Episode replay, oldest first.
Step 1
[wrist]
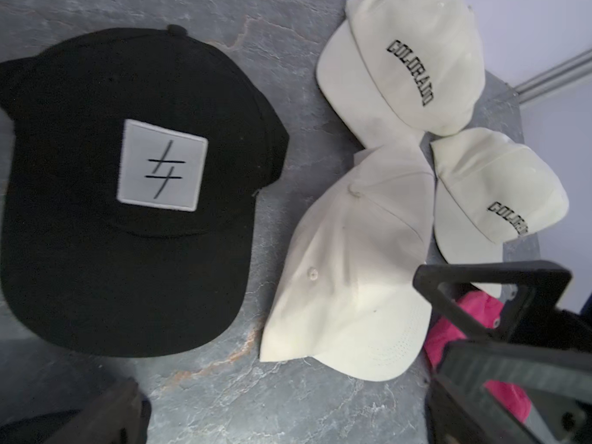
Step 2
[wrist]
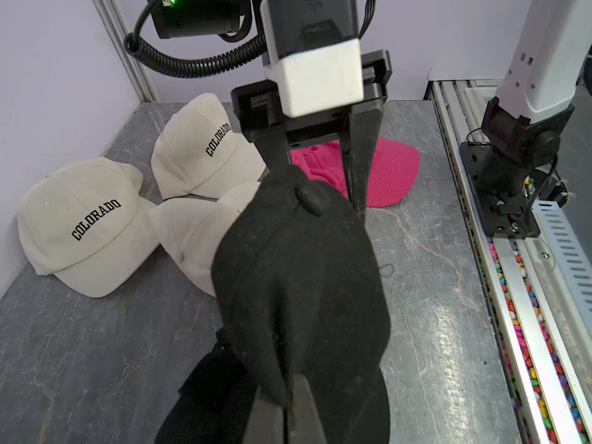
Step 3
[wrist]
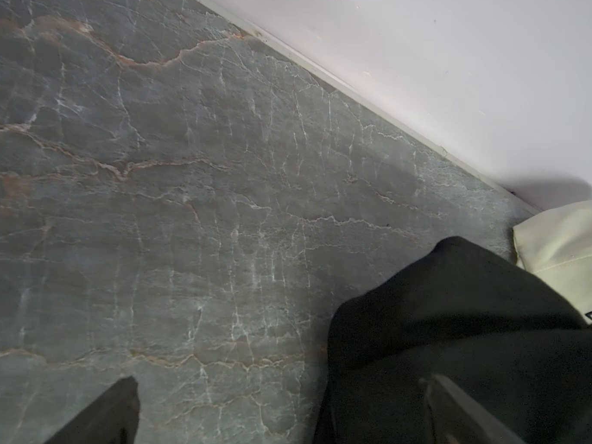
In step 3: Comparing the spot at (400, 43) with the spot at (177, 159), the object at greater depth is the spot at (400, 43).
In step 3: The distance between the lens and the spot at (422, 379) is 142mm.
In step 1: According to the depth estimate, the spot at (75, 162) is 180mm from the camera.
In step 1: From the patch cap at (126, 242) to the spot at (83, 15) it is 173mm.
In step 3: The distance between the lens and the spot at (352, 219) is 229mm.
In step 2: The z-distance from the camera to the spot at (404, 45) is 665mm.
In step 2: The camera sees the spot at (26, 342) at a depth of 377mm.
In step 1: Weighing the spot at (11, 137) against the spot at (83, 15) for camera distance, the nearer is the spot at (11, 137).
